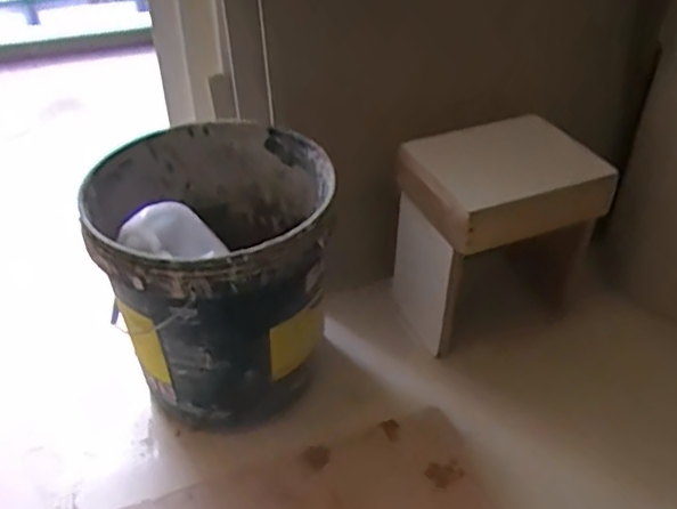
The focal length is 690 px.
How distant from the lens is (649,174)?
1151mm

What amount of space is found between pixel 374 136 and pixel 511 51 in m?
0.242

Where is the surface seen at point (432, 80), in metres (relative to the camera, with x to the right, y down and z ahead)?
(0.134, -0.248, 0.985)

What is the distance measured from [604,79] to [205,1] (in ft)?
2.110

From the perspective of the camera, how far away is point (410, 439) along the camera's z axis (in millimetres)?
918

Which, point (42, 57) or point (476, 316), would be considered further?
point (42, 57)

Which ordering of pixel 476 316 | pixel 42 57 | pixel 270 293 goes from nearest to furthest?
pixel 270 293
pixel 476 316
pixel 42 57

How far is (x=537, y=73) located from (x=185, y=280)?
651mm

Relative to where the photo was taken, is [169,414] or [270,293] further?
[169,414]

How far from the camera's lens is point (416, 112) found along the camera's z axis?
999mm

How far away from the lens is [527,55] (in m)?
1.038

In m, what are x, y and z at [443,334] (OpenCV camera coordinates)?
(0.159, 0.121, 1.042)

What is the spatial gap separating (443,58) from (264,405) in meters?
0.540

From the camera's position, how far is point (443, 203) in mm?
957

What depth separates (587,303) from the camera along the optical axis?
1.174 meters

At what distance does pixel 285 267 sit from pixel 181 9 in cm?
52.1

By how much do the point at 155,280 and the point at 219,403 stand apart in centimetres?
23.6

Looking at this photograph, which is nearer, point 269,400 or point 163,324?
point 163,324

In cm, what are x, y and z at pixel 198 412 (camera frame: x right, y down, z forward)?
(-18.5, 21.0, 91.8)

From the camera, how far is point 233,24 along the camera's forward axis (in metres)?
1.004

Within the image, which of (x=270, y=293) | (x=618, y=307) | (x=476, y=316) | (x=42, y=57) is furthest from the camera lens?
(x=42, y=57)

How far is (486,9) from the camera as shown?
938mm

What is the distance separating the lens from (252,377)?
0.891m
